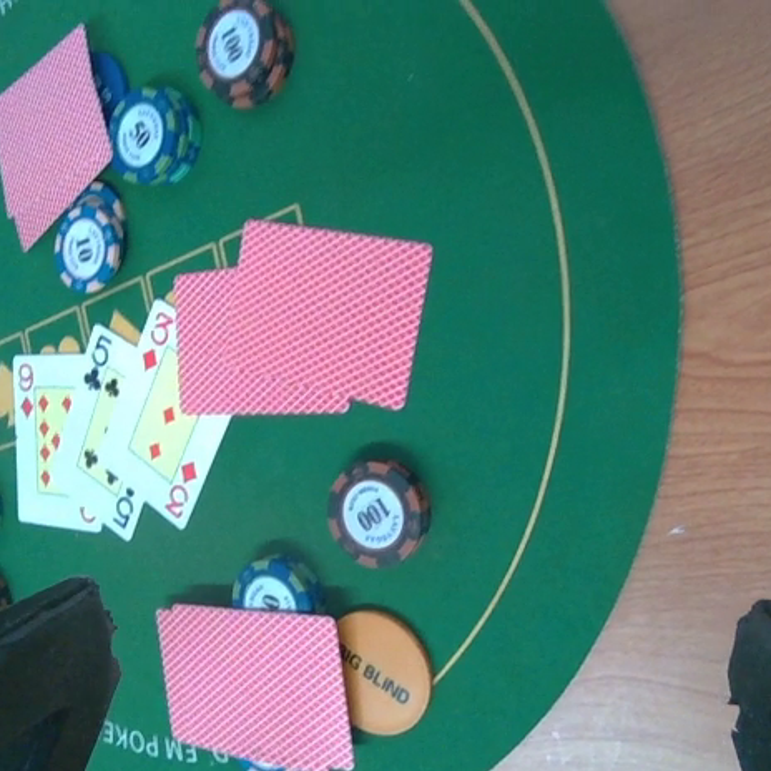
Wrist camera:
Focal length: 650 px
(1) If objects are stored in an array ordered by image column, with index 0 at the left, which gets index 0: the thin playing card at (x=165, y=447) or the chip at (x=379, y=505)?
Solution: the thin playing card
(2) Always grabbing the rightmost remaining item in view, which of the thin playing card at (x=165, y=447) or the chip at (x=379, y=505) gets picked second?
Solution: the thin playing card
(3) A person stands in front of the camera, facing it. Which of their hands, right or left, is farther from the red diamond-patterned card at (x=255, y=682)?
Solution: left
